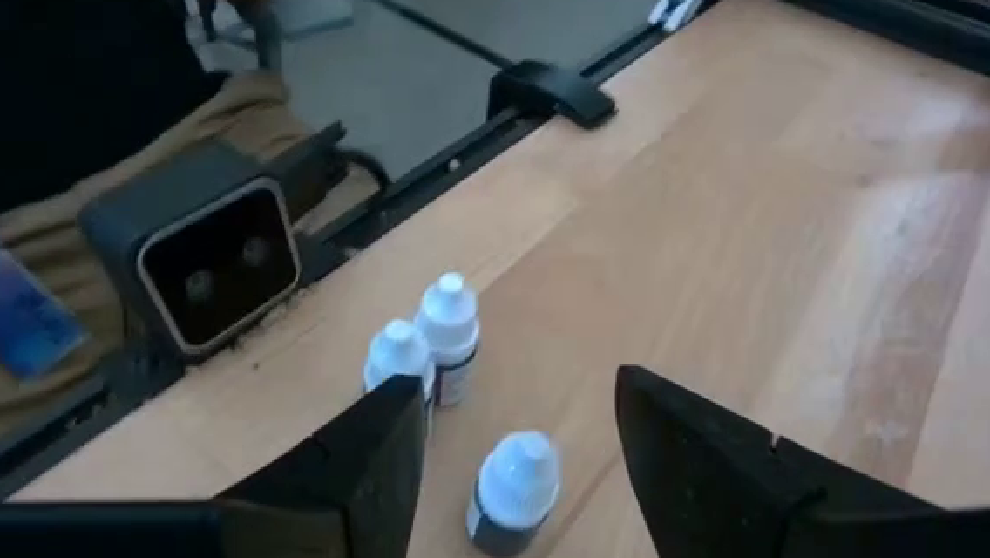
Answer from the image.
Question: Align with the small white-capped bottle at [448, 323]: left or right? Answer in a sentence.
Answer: From the hand's current position, the small white-capped bottle at [448, 323] is to the left.

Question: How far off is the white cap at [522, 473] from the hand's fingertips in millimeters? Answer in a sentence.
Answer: The white cap at [522, 473] is located 21 mm from the end effector's fingertips.

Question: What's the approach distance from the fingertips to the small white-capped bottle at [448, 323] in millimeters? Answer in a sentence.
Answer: Moving straight along its axis, the tool tip reaches the level of the small white-capped bottle at [448, 323] after 33 mm.

